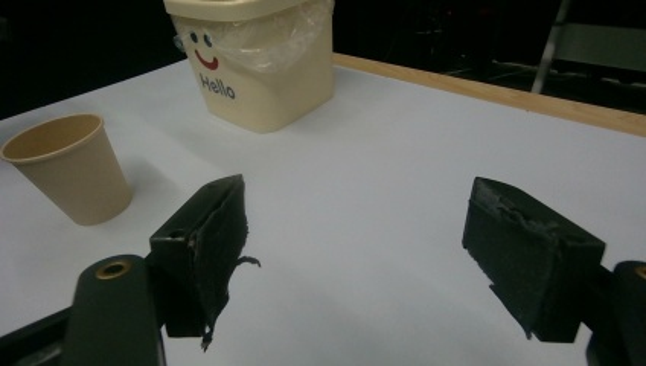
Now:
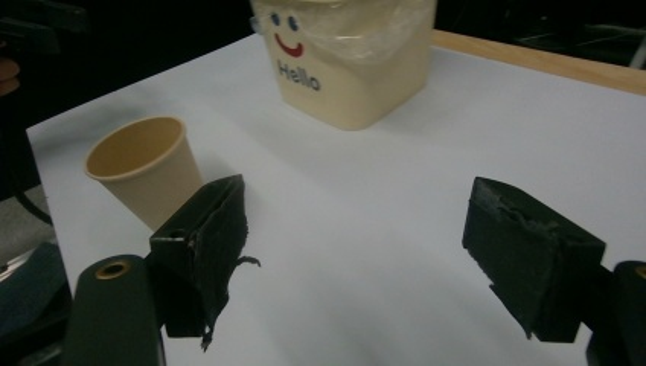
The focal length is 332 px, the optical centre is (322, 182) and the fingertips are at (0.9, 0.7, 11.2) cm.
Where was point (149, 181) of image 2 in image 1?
[65, 164]
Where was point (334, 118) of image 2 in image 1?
[249, 122]
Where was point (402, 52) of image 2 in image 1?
[304, 66]
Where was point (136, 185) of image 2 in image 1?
[51, 167]
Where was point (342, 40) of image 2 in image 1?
[245, 52]
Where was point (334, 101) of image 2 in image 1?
[247, 107]
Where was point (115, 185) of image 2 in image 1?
[28, 168]
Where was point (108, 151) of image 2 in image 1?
[26, 141]
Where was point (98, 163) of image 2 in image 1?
[14, 150]
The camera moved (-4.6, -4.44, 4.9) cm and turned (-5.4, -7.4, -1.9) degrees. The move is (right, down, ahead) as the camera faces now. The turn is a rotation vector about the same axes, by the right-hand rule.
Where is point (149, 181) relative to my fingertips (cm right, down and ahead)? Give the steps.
Match in image 1: (65, 164)
Lens distortion: small
With the camera's turn undone = (65, 164) rotated by (5.4, 7.4, 1.9) degrees = (127, 128)
Disparity in y = 128 - 181 = -53 px
Pixels from centre = 128 - 182 = -54 px
Depth = (focal length * move down - pixels from centre * move ahead) / disparity = (332 * (-4.44) - (-54) * 4.9) / (-53) = (-1474.08 - (-264.6)) / (-53) = -1209.48 / (-53) = 22.8 cm
Right of the camera = (x - centre x) * depth / focal length = (149 - 322) * 22.8 / 332 = -11.9 cm
Down from the camera = (y - centre y) * depth / focal length = (181 - 182) * 22.8 / 332 = -0.1 cm
Offset = (right, down, depth) - fingertips = (-11.9, -0.1, 22.8) - (0.9, 0.7, 11.2) = (-12.8, -0.8, 11.6) cm
Would closing now pinch that exact spot? no
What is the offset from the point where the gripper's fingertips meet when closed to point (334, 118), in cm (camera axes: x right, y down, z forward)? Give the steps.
Match in image 1: (249, 122)
Lens distortion: small
With the camera's turn undone = (249, 122) rotated by (5.4, 7.4, 1.9) degrees = (294, 89)
Disparity in x = 294 - 334 = -40 px
Pixels from centre = 294 - 322 = -28 px
Depth = (focal length * move right - pixels from centre * move ahead) / disparity = (332 * (-4.6) - (-28) * 4.9) / (-40) = (-1527.2 - (-137.2)) / (-40) = -1390 / (-40) = 34.8 cm
Right of the camera = (x - centre x) * depth / focal length = (334 - 322) * 34.8 / 332 = 1.3 cm
Down from the camera = (y - centre y) * depth / focal length = (118 - 182) * 34.8 / 332 = -6.7 cm
Offset = (right, down, depth) - fingertips = (1.3, -6.7, 34.8) - (0.9, 0.7, 11.2) = (0.4, -7.4, 23.6) cm
Would closing now pinch that exact spot? no
